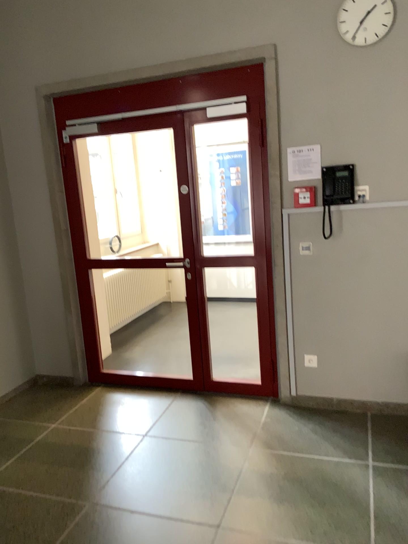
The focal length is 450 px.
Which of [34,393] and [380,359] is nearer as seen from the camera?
[380,359]

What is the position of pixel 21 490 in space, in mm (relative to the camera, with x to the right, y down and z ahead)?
(-1018, 1258, 2520)

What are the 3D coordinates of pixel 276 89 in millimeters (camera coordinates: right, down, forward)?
(481, -1162, 2959)

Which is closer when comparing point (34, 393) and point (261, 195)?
point (261, 195)

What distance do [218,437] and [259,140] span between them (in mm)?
1973

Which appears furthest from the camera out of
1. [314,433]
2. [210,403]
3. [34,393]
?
[34,393]

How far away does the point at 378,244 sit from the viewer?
115 inches

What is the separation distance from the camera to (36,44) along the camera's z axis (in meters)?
3.49

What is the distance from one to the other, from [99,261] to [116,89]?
1368mm

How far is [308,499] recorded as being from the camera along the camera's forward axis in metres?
2.30

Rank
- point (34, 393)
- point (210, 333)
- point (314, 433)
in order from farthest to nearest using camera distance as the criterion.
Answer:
1. point (210, 333)
2. point (34, 393)
3. point (314, 433)

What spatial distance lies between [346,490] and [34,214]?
3055 mm

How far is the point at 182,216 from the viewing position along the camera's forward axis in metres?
3.38

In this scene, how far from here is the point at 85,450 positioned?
288 cm

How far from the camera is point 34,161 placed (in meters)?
3.69

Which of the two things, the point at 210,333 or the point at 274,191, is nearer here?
the point at 274,191

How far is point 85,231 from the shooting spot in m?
3.77

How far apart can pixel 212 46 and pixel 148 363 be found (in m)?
2.72

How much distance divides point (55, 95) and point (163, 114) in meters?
0.92

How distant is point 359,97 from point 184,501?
255cm

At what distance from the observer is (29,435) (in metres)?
3.09

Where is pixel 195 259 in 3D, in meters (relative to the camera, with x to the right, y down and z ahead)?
(-0.06, -0.05, 3.38)

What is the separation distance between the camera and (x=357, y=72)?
2779 mm
